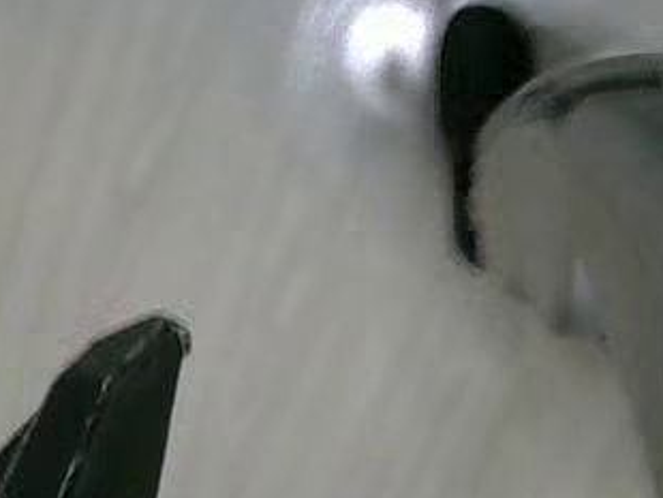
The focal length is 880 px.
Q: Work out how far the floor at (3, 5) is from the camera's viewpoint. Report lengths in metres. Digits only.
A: 0.639
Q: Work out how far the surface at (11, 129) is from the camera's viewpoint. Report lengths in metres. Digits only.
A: 0.668
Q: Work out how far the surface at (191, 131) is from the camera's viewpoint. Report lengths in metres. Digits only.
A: 0.653
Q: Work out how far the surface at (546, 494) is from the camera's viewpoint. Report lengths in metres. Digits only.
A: 0.720
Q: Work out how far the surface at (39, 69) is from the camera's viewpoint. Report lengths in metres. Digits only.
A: 0.650
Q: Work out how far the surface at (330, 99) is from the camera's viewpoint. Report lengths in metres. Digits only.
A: 0.635
